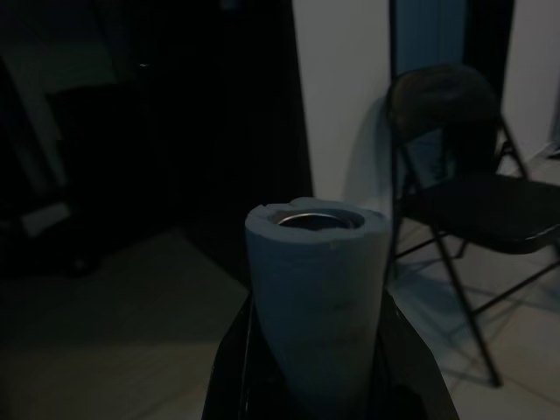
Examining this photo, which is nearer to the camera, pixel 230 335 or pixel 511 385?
pixel 230 335

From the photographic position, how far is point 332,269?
58 millimetres

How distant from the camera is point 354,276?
0.059 m

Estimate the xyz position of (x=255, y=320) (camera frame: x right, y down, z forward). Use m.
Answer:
(-0.004, 0.023, 0.072)

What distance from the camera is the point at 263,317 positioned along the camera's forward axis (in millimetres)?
66

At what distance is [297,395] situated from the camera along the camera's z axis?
0.218 feet

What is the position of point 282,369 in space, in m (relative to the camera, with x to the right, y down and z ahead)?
(0.001, 0.031, 0.066)

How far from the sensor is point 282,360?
6.5 cm

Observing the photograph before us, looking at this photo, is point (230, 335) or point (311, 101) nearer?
point (230, 335)

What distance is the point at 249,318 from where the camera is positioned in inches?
2.90

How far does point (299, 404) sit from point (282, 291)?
2.4cm

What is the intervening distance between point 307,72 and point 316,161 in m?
0.206

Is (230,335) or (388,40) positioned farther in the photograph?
(388,40)

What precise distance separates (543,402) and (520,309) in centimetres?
31.0

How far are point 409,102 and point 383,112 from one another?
0.309 ft

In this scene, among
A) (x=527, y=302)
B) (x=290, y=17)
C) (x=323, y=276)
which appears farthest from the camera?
(x=527, y=302)

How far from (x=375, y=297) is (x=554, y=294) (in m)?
1.340

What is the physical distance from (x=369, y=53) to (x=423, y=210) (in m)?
0.416

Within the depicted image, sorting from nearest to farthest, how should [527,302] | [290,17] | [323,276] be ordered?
[323,276], [290,17], [527,302]

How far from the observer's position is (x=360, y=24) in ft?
2.797

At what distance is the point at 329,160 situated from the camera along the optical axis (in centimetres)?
89.4

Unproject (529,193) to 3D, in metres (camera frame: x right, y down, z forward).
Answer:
(0.645, -0.028, 0.896)

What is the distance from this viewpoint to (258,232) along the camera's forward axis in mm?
64
